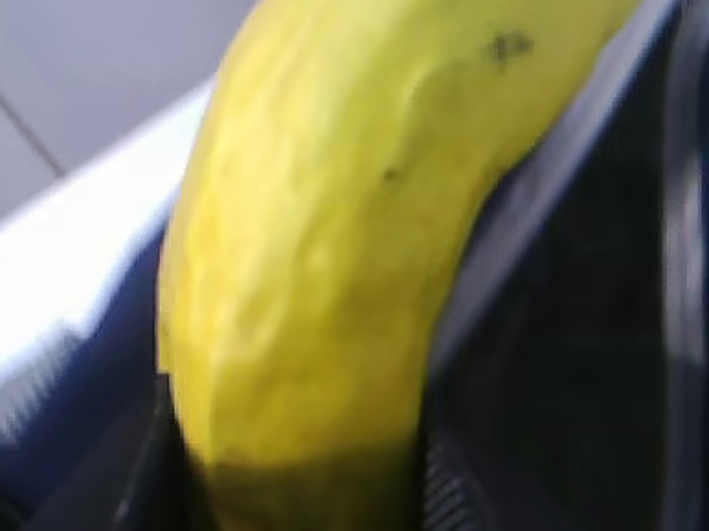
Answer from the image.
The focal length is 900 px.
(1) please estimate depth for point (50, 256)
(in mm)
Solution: Point (50, 256) sits about 508 mm away.
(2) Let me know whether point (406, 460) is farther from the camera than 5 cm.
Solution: Yes
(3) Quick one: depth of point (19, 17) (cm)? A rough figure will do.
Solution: 83 cm, roughly.
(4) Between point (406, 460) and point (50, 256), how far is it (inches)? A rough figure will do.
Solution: Around 18 in, point to point.
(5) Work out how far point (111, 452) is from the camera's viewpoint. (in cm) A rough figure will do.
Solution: Its depth is about 10 cm.
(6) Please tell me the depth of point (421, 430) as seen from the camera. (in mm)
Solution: It's 105 mm away.
